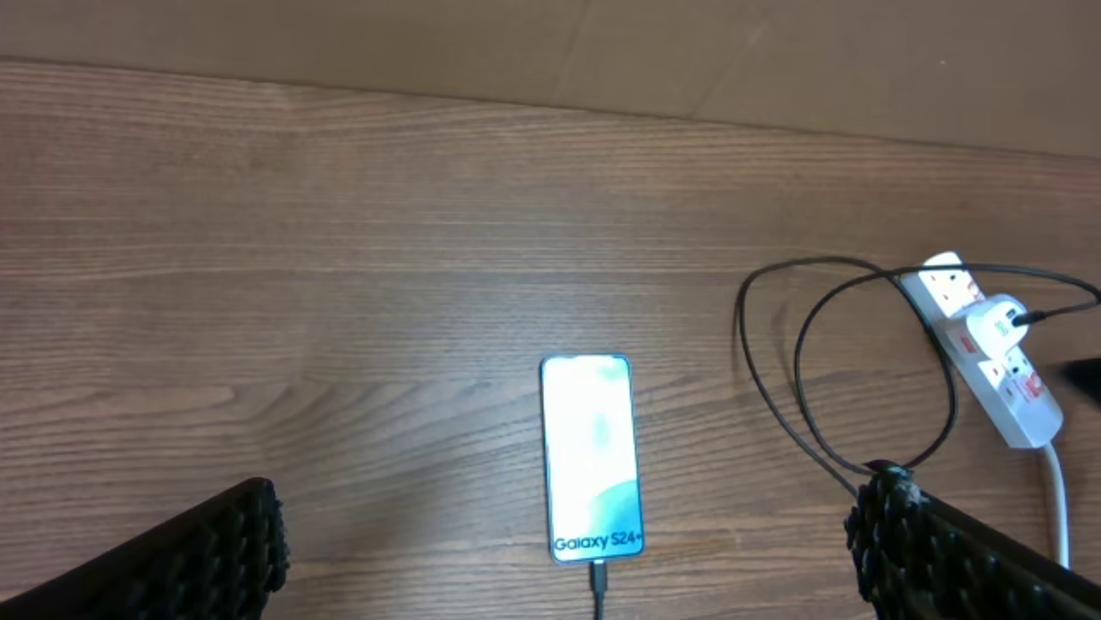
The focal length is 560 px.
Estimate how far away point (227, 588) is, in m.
0.076
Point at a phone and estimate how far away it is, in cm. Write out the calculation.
Position in the image: (594, 488)
Edges: (584, 355), (598, 558)
Apparent size = sqrt((598 - 584)**2 + (558 - 355)**2) = 203 px
Real size ~ 15.8 cm
Depth = focal length * real size / apparent size = 560 * 15.8 / 203 = 43.6 cm
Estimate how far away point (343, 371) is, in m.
0.425
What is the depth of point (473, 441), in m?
0.435
